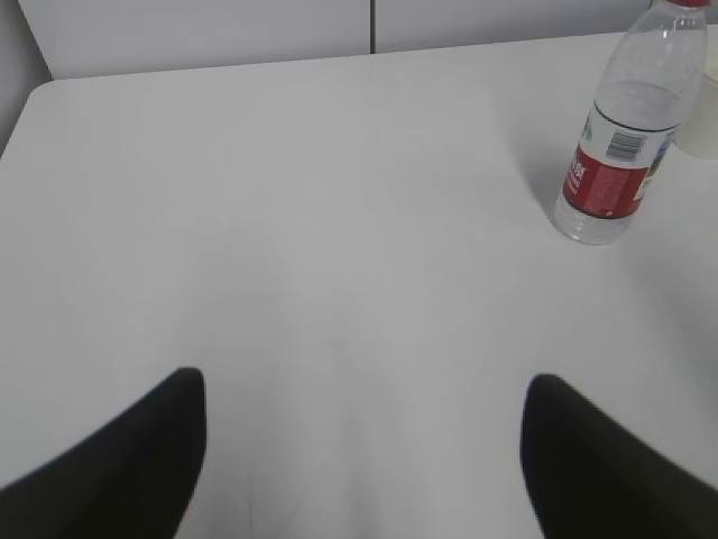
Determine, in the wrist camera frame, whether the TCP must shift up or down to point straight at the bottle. up
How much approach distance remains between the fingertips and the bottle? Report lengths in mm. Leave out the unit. 279
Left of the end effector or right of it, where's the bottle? right
